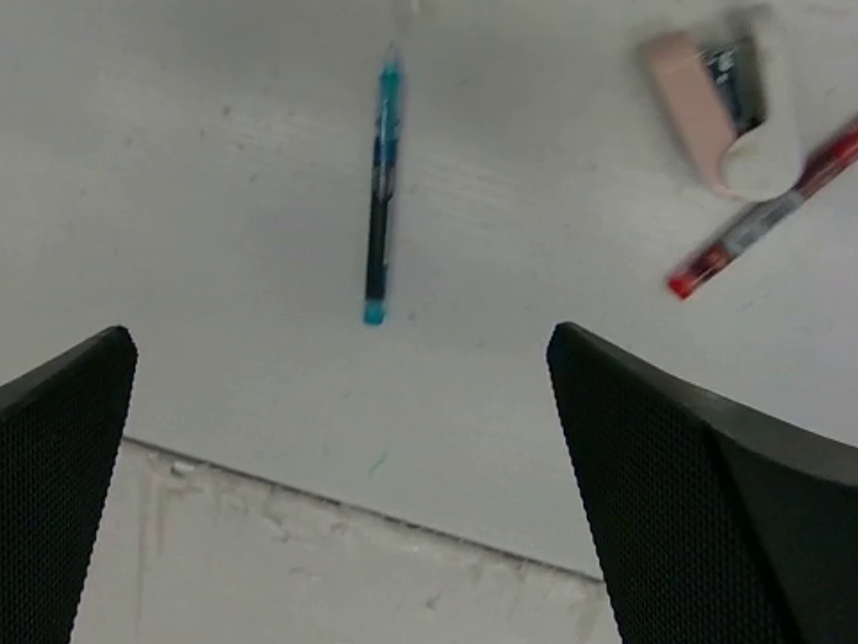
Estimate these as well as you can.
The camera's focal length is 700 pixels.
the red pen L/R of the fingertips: right
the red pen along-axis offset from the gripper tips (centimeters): 9.2
